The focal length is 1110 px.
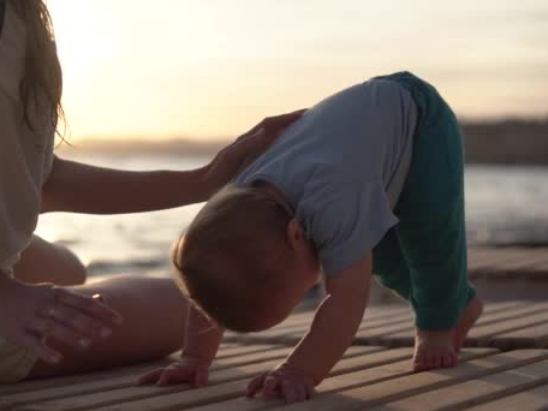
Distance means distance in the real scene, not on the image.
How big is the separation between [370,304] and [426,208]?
376 cm

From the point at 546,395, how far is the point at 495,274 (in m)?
3.49

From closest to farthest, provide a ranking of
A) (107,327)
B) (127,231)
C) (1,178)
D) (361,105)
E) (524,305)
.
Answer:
(107,327) → (1,178) → (361,105) → (524,305) → (127,231)

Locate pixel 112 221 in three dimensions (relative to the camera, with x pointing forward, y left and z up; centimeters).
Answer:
(2236, 326, -33)

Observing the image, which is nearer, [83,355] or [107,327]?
[107,327]

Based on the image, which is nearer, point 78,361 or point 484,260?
point 78,361

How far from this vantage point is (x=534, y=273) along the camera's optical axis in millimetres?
6108

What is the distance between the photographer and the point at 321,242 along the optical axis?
9.51 feet

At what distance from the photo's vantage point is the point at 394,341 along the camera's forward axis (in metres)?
3.89

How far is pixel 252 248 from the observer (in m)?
2.71

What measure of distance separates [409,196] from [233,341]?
1.14 metres

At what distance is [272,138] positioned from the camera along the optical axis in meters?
3.49

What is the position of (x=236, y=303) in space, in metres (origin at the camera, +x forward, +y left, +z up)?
(2.73, 0.09, -0.24)

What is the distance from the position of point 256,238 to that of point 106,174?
39.8 inches

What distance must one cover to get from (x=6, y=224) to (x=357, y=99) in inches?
45.1

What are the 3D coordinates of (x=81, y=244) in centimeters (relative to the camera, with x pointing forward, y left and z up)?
(1656, 289, -58)

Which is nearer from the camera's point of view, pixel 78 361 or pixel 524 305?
pixel 78 361

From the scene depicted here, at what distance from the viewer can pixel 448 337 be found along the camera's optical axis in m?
3.44

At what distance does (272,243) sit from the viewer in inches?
108

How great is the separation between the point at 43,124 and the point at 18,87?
0.16 meters

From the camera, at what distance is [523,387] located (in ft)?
9.56

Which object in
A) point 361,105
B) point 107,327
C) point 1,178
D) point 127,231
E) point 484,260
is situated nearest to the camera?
point 107,327

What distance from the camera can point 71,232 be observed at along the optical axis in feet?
62.7
